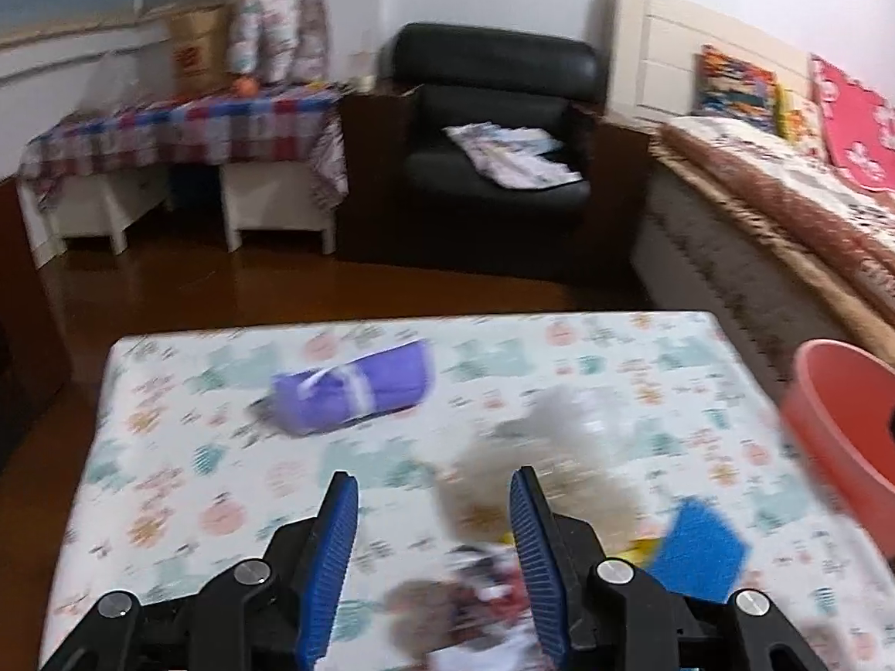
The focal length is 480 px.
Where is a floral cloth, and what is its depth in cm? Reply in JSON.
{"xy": [188, 487], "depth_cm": 24.0}
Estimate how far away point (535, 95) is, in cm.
154.5
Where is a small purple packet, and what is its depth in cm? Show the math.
Pixel: (390, 379)
Edge pixels: (271, 410), (432, 369)
Size in pixels = √((432 - 271)² + (410 - 369)²) = 166 px
Actual size ≈ 10.4 cm
Depth = focal length · actual size / size in pixels = 480 · 10.4 / 166 = 30.1 cm
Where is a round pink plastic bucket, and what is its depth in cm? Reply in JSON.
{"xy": [841, 396], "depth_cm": 36.6}
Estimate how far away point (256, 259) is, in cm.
149.6
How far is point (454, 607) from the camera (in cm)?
20.3
